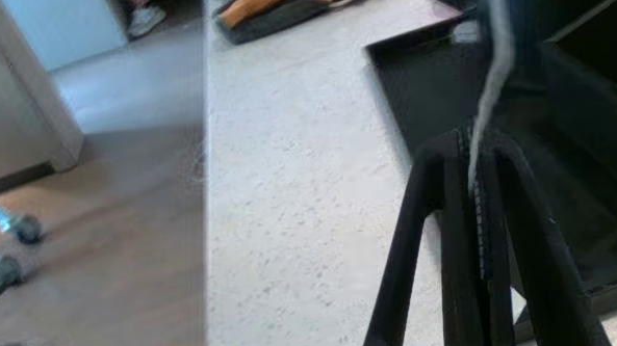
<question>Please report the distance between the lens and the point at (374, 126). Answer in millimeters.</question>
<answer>522 millimeters</answer>
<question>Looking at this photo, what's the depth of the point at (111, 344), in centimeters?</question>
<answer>177.1 centimeters</answer>
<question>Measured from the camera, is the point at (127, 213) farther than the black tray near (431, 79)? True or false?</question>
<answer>True</answer>
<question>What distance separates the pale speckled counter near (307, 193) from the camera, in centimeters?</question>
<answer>47.7 centimeters</answer>
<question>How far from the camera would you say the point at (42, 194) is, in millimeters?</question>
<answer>2676 millimeters</answer>
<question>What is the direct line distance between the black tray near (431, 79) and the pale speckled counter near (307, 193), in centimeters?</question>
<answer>14.9 centimeters</answer>
